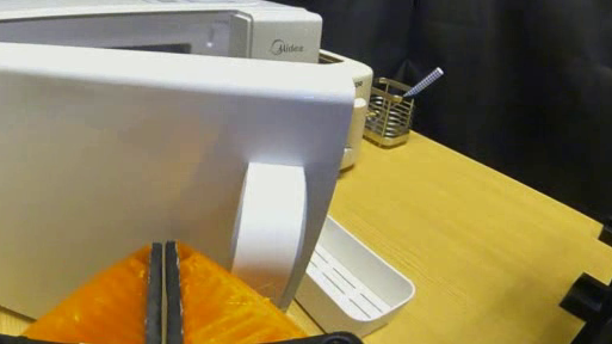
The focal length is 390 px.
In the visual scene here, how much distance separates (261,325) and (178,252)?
5.3 cm

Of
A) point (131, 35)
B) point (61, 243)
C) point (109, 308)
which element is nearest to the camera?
point (109, 308)

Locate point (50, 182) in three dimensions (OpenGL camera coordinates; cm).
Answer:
(-10.5, -1.0, -13.6)

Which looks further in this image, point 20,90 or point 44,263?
point 44,263

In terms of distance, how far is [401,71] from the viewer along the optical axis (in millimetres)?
1117

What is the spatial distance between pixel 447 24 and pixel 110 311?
1091 mm

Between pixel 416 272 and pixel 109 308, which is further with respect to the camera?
pixel 416 272

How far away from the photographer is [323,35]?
884mm

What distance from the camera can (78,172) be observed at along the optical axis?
13.4 centimetres

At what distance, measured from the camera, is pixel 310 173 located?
5.79 inches

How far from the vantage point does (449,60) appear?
3.262ft

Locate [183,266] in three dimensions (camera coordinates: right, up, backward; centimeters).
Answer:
(-4.0, -4.0, -12.8)

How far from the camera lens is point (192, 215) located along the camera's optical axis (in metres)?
0.153

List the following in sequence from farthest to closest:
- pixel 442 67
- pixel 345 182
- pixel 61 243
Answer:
pixel 442 67 > pixel 345 182 > pixel 61 243

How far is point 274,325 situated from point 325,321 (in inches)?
8.45

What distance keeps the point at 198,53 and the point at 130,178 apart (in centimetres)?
18.1

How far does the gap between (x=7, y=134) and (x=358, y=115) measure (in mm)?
419

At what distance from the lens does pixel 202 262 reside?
0.133 meters

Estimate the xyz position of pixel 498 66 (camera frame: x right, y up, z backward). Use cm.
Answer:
(60.6, 30.0, -102.1)

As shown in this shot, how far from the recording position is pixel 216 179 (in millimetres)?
143

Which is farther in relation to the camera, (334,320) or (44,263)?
(334,320)

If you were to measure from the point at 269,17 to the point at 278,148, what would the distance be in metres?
0.187

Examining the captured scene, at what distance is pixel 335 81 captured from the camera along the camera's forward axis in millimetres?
133
